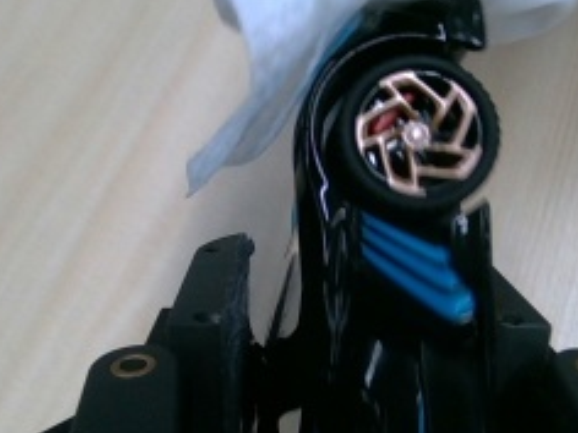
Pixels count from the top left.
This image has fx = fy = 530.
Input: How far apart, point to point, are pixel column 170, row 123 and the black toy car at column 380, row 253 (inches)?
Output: Somewhere around 5.2 in.
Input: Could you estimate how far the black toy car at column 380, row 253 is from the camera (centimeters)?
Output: Around 7.8 cm.
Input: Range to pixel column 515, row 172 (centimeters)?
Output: 16.3 cm from the camera.
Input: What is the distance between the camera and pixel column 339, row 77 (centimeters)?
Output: Roughly 8.8 cm from the viewpoint.
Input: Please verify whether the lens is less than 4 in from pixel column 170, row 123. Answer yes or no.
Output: No
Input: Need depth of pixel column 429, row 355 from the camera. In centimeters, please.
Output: That's 7.2 cm.
